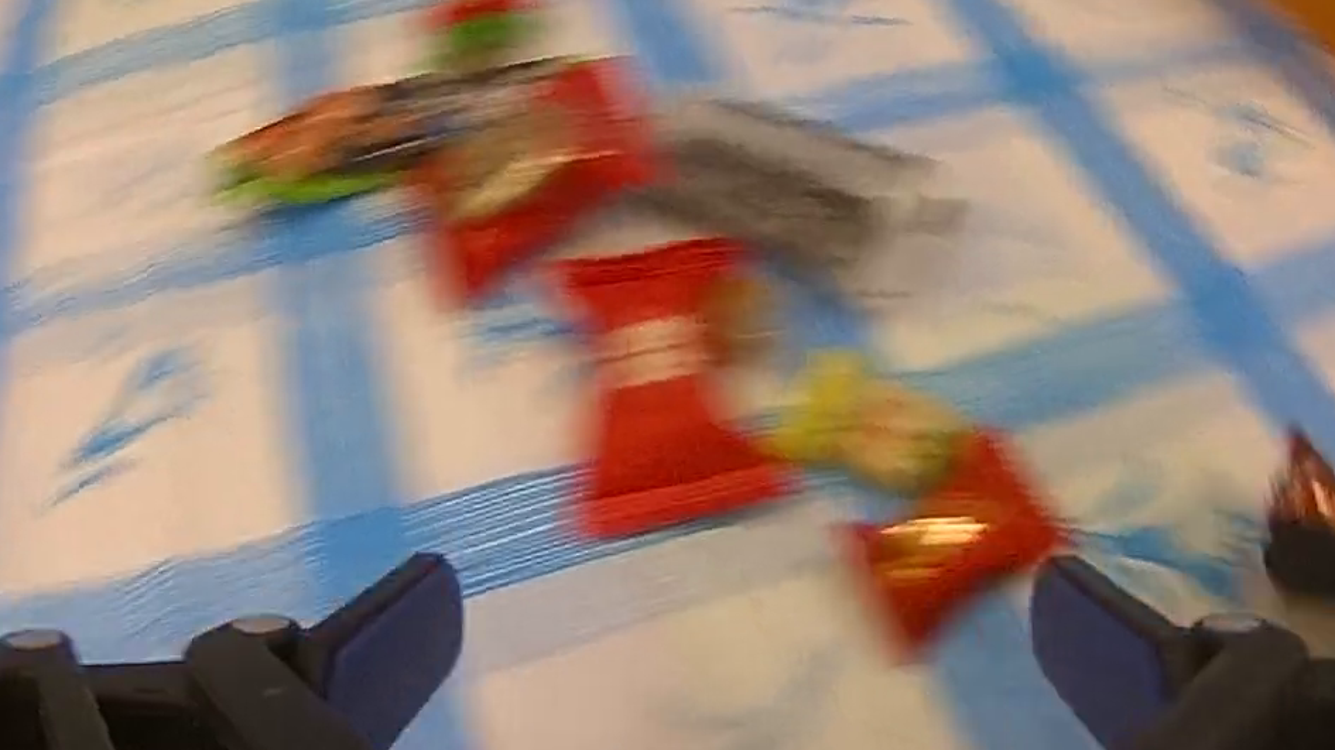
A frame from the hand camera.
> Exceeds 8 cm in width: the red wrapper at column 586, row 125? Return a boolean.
false
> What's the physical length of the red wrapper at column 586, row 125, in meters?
0.064
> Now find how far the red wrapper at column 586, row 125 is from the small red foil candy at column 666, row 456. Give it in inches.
3.6
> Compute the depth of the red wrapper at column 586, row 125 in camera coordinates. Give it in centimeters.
26.6
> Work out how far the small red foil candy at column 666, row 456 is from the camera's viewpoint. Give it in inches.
9.0
